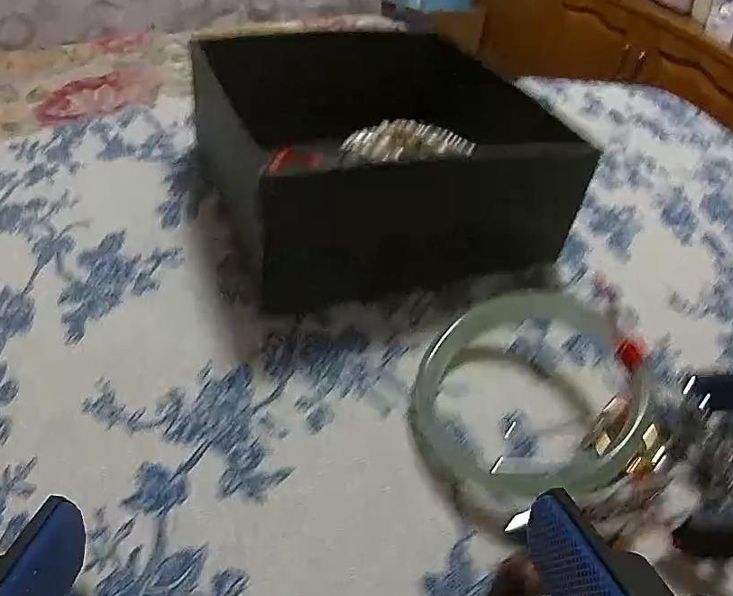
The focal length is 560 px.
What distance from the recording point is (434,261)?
0.19m

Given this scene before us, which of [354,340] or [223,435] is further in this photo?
[354,340]

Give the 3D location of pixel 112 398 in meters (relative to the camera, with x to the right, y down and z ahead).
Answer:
(-0.075, 0.029, 0.151)

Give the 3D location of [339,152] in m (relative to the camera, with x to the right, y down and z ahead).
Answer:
(-0.012, -0.071, 0.266)

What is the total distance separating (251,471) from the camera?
142 millimetres

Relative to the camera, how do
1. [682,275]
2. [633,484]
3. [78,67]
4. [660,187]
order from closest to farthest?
[633,484]
[682,275]
[660,187]
[78,67]

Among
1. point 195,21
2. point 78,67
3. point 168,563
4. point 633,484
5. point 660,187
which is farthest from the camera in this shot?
point 195,21

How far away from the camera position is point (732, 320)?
220mm

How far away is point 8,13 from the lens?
1.44 metres

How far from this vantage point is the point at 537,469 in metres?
0.15

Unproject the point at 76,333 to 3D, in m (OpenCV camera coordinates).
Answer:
(-0.097, 0.011, 0.167)

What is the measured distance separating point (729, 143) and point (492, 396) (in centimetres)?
40.3

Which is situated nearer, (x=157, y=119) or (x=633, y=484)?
(x=633, y=484)

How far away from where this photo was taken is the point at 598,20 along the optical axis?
1396 mm

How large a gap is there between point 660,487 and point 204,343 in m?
0.15

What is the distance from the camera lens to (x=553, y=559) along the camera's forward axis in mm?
98

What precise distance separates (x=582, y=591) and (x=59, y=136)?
12.08 inches

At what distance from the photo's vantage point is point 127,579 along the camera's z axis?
114 mm

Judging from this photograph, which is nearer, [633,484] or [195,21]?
[633,484]

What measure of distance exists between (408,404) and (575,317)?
2.82 inches

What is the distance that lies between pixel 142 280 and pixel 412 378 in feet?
0.33

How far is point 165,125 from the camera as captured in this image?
0.901ft

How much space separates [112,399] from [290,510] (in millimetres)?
64
